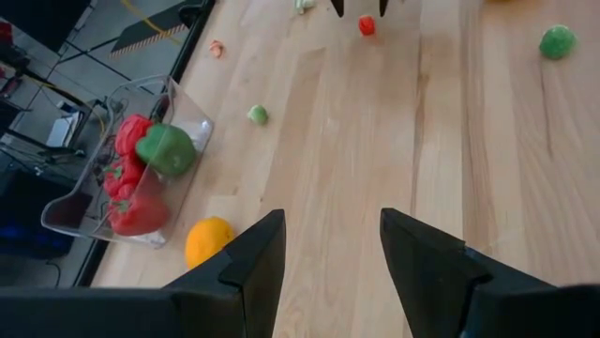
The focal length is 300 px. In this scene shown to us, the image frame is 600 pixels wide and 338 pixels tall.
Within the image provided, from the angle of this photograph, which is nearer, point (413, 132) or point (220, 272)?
point (220, 272)

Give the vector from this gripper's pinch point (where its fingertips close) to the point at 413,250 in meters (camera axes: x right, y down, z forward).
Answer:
(0.019, 0.001, -0.032)

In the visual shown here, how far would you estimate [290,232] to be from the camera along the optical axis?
0.361m

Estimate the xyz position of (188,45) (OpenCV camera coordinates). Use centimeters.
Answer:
(-26.1, -29.0, 69.4)

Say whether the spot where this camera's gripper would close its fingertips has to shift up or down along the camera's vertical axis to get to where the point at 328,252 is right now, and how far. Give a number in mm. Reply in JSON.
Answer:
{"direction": "down", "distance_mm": 67}

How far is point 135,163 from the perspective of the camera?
46.1 cm

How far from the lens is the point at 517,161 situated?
0.281 meters

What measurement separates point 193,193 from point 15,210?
220.4 centimetres

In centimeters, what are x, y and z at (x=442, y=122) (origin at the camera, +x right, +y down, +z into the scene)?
(15.4, -5.4, 33.2)

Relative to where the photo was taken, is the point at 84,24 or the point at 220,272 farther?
the point at 84,24

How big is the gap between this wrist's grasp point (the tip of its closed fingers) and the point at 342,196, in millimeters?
243

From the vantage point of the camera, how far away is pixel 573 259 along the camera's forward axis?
232 mm

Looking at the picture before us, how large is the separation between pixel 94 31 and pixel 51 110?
1879mm

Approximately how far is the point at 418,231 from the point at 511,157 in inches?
10.34

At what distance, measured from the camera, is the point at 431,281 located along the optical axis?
2.74 inches

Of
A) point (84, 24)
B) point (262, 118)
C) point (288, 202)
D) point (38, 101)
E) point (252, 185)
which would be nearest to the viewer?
point (288, 202)

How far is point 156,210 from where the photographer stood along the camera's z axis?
1.464ft

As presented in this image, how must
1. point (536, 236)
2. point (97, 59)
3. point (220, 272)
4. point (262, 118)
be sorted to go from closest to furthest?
1. point (220, 272)
2. point (536, 236)
3. point (262, 118)
4. point (97, 59)

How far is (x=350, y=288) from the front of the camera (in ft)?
0.985

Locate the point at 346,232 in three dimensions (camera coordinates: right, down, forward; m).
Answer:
(0.047, 0.065, 0.328)

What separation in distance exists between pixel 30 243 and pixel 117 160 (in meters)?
2.142

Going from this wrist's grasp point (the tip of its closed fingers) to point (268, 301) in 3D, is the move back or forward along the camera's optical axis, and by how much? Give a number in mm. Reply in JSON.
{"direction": "back", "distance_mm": 28}

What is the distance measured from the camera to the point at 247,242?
0.078m

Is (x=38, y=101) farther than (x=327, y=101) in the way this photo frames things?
Yes

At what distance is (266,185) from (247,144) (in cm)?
8.9

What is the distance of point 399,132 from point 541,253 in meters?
0.175

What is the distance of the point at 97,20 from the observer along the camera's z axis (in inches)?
171.38
